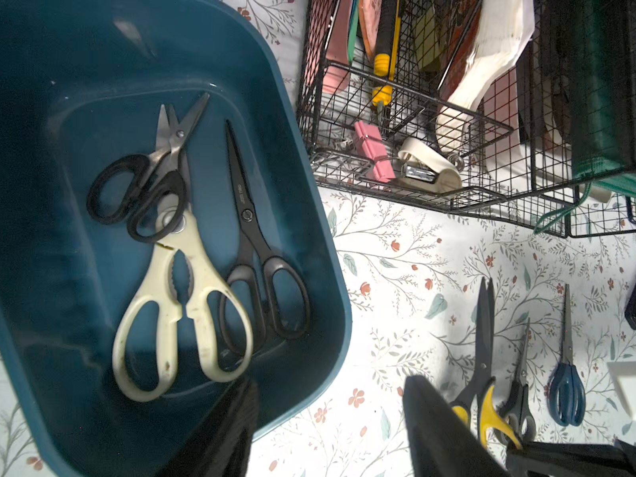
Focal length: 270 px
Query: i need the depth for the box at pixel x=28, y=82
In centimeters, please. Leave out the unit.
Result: 16.8
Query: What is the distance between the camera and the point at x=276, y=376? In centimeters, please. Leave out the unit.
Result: 19.4
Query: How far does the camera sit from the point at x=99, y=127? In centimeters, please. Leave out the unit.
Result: 19.3
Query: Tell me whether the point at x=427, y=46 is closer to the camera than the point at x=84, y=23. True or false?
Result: false
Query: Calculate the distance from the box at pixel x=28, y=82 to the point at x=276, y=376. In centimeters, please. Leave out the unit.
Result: 23.5
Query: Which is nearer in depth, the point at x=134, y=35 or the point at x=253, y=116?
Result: point at x=134, y=35
